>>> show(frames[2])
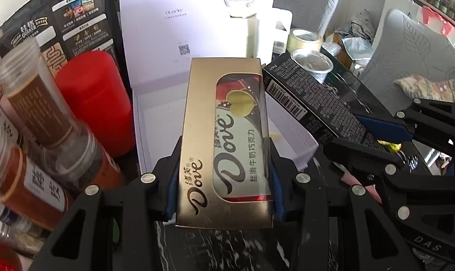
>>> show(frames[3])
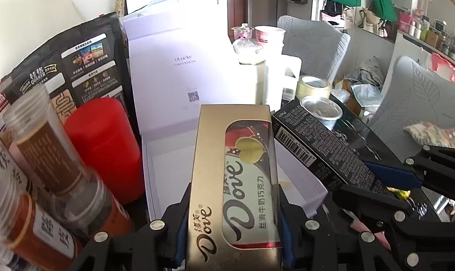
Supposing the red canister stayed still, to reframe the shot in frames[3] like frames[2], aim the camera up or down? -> down
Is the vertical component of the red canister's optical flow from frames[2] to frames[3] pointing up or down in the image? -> down
